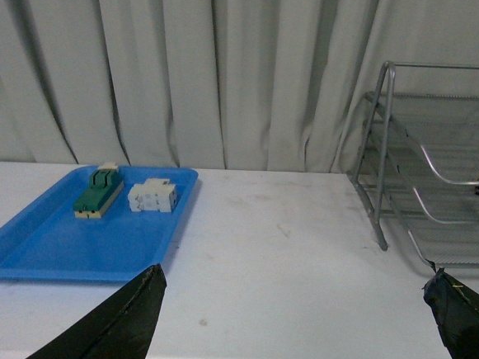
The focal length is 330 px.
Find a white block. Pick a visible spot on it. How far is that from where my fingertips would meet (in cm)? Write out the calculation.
Where the fingertips would meet: at (292, 268), depth: about 10.2 cm
White block: at (152, 196), depth: about 58.3 cm
Forward = object depth - fingertip depth = 58.3 - 10.2 = 48.1 cm
Right of the fingertips: about -20.5 cm
Down from the fingertips: about -2.5 cm
Straight-line distance = sqrt(forward^2 + right^2 + down^2) = sqrt(48.1^2 + (-20.5)^2 + (-2.5)^2) = 52.3 cm
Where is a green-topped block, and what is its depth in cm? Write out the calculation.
Position in the image: (98, 195)
Opposite edges: (88, 186), (112, 202)
Span in pixels = sqrt((112 - 88)^2 + (202 - 186)^2) = 29 px
Actual span: about 5.4 cm
Depth = focal length * actual span / span in pixels = 330 * 5.4 / 29 = 61.4 cm
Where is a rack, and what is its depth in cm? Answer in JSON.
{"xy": [382, 160], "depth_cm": 52.7}
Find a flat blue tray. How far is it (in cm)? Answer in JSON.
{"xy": [50, 244], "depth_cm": 51.8}
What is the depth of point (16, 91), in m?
0.65
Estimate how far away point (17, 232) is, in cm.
51.6
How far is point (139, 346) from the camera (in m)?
0.09
